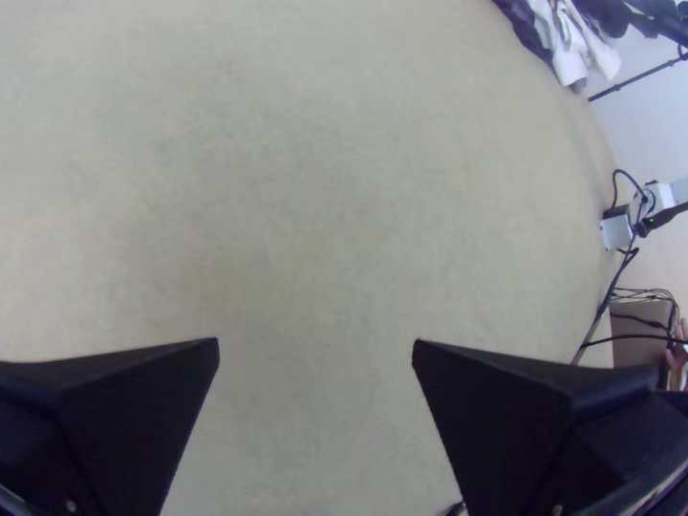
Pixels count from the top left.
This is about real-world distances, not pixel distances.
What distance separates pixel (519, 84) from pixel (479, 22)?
12.1 cm
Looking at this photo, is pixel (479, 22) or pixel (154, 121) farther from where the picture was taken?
pixel (479, 22)
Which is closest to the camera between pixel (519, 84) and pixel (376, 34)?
pixel (376, 34)
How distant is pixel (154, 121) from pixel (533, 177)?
40.9 cm
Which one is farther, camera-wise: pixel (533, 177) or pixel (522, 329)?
pixel (533, 177)
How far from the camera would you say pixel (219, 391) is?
18.5 cm
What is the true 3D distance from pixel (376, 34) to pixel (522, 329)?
34.3 cm
